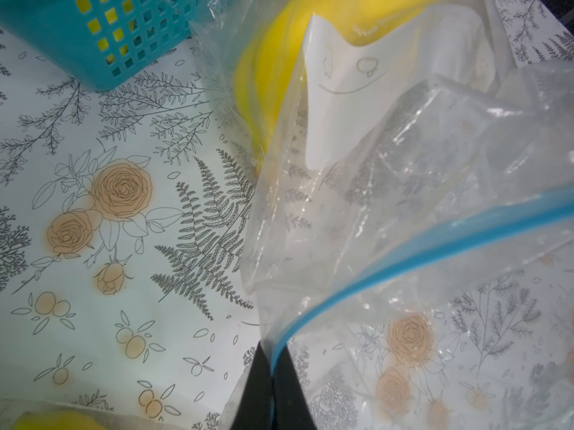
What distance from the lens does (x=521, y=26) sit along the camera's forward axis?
297 mm

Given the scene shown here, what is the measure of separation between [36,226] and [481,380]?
1.121ft

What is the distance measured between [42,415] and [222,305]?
114 millimetres

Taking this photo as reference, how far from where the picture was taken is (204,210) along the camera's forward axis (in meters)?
0.17

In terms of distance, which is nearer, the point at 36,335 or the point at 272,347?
the point at 272,347

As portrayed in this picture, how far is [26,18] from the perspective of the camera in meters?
0.10

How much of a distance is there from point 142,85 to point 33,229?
0.396 feet

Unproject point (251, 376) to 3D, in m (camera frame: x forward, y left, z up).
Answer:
(0.074, 0.011, -0.046)

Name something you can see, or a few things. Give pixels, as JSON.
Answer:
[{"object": "yellow banana", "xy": [255, 75]}]

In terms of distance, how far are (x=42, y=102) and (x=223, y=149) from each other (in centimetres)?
13.2

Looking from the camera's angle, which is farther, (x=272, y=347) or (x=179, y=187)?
(x=179, y=187)

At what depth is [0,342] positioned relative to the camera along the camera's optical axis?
0.432 feet

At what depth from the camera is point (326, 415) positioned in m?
0.17

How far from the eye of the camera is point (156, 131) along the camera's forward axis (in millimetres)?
175

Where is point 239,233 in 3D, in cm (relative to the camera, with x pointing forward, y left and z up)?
(17.8, 3.5, -1.3)

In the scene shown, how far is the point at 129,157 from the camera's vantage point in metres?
0.17

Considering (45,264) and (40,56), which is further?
(40,56)

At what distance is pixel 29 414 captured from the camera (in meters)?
0.13
